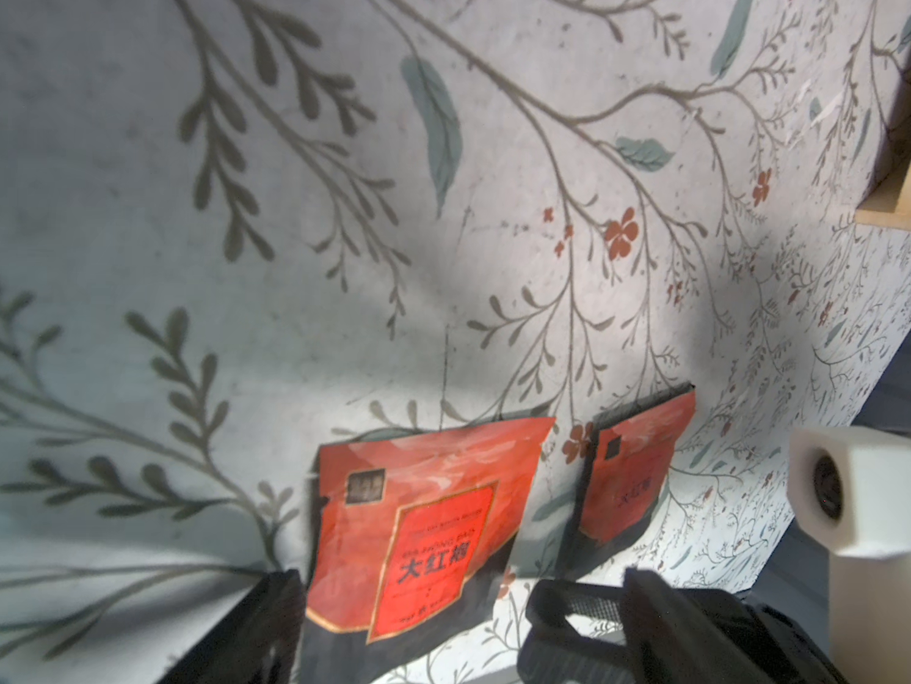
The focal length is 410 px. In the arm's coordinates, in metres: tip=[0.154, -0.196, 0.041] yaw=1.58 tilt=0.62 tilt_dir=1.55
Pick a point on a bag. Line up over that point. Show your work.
Bag: pixel (422, 497)
Spot straight below the gripper: (403, 517)
Offset right in the picture ≈ 0.007 m
Offset up in the picture ≈ 0.003 m
Picture right, in the arm's axes = (cos(yaw), sin(yaw)) = (cos(1.58), sin(1.58)) = (-0.009, 1.000)
Picture up, in the arm's axes = (-sin(yaw), cos(yaw)) = (-1.000, -0.009)
Move = offset right × picture right + offset up × picture up = 0.007 × (-0.009, 1.000) + 0.003 × (-1.000, -0.009) = (-0.003, 0.007) m
New position = tip + move = (0.154, -0.196) + (-0.003, 0.007) = (0.151, -0.189) m
Distance to move = √((-0.003)² + 0.007²) = 0.008 m
Lined up before the move (within 0.02 m)? 0.008 < 0.02, so yes
